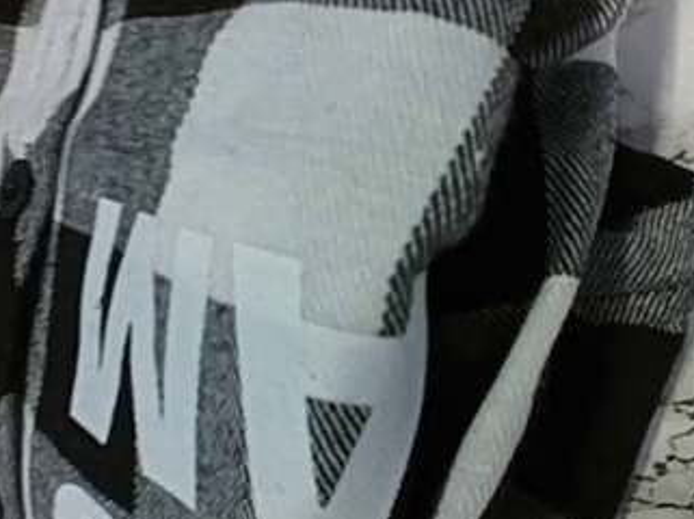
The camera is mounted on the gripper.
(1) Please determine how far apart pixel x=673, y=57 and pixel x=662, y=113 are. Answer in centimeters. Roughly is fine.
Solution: About 1 centimeter
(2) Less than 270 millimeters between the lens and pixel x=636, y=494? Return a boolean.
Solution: True
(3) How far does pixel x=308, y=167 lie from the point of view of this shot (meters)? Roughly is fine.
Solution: About 0.09 meters
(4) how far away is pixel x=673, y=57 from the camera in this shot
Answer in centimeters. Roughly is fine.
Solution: About 13 centimeters
